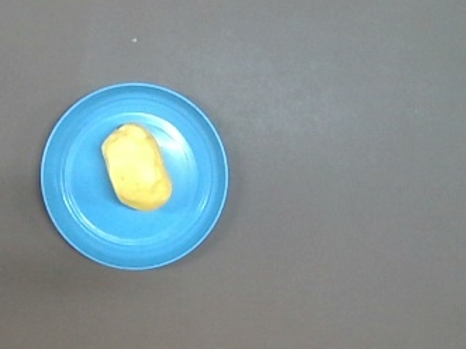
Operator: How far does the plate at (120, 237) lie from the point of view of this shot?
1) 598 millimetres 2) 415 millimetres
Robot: 1
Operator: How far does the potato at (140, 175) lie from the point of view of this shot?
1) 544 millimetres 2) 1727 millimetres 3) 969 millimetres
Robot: 1
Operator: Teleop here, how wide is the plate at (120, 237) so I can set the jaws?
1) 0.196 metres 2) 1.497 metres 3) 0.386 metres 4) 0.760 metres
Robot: 1
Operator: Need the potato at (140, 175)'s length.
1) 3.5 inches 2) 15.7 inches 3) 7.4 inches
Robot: 1
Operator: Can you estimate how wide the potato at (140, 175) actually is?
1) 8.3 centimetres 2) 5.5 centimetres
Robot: 2
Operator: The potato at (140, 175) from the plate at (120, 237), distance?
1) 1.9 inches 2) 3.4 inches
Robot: 2
